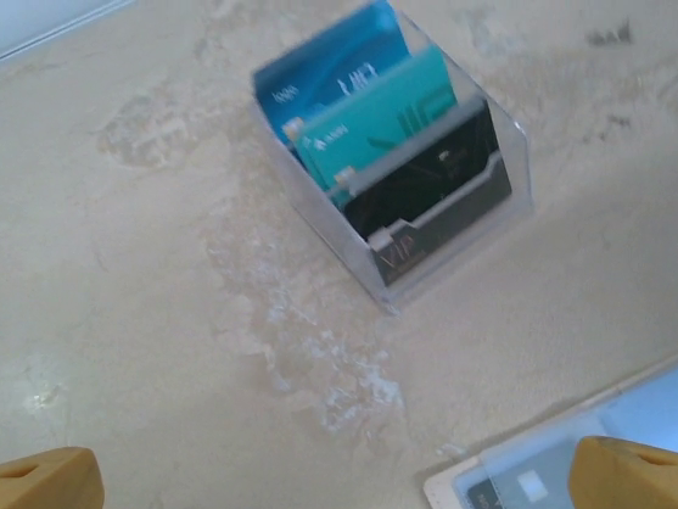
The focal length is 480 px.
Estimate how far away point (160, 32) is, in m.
0.390
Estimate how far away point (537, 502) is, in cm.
20.3
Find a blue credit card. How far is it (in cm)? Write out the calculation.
Pixel: (353, 51)
Opposite edges: (264, 113), (399, 28)
Size in the image = sqrt((399 - 264)^2 + (113 - 28)^2) = 160 px
Actual size ≈ 8.6 cm
Depth = focal length * actual size / size in the image = 480 * 8.6 / 160 = 25.8 cm
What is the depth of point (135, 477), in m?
0.236
